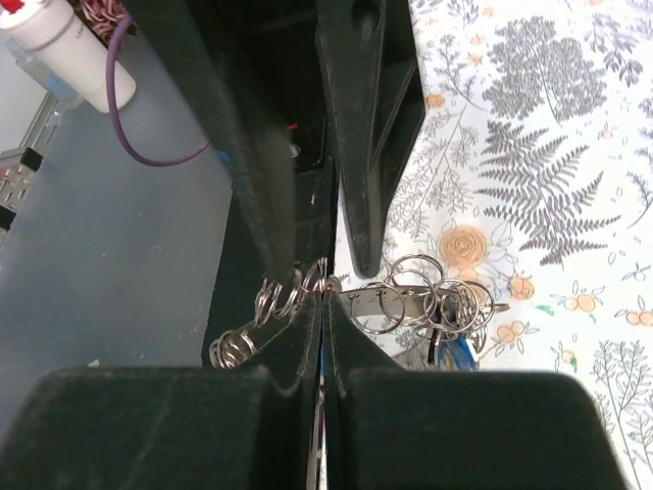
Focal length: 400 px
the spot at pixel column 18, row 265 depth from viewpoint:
53.6 centimetres
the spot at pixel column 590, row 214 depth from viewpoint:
31.5 centimetres
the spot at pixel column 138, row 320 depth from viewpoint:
42.1 centimetres
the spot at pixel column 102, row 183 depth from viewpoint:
55.4 centimetres
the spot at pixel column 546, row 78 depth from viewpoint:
38.7 centimetres
